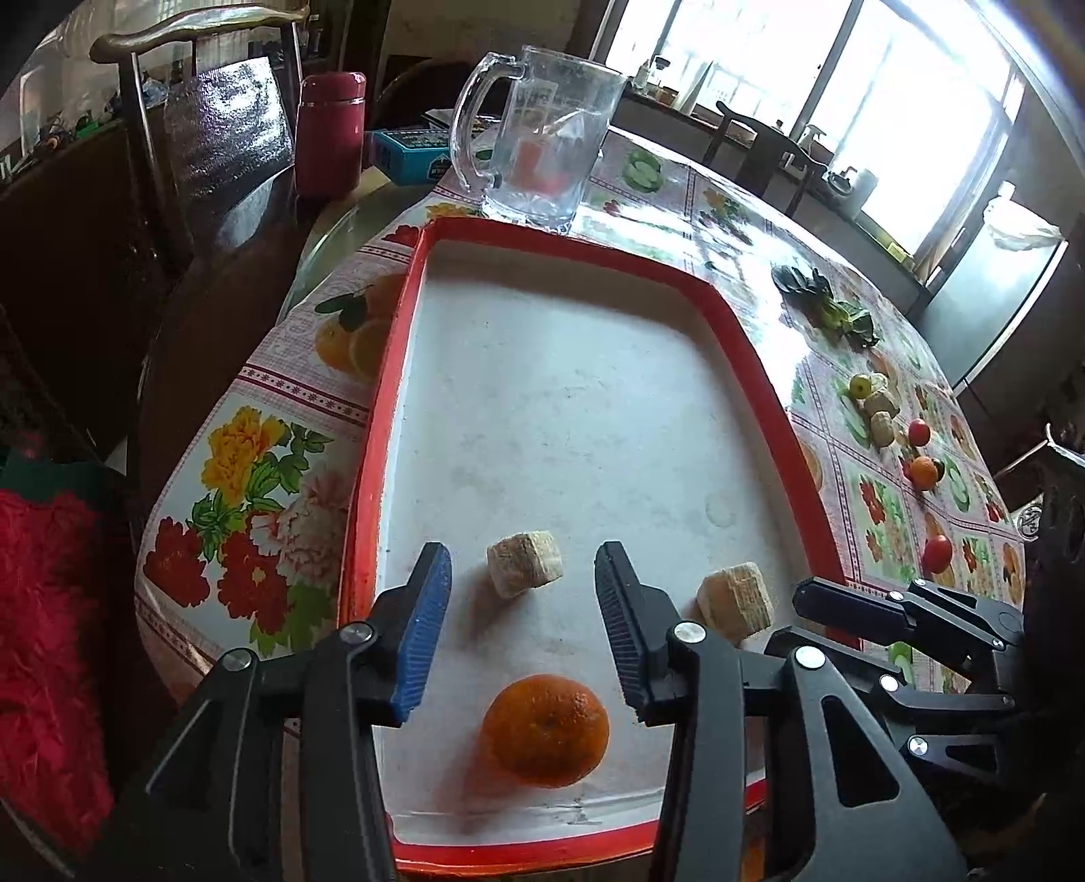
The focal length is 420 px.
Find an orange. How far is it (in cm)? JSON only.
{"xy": [544, 729], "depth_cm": 9.2}
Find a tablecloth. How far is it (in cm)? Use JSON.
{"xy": [270, 475], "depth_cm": 14.5}
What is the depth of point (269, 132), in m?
0.418
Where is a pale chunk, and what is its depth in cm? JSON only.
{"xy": [523, 563], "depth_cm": 12.6}
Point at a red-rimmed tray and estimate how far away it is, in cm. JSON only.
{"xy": [401, 380], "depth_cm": 16.8}
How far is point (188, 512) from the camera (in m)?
0.129
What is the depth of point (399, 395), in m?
0.168
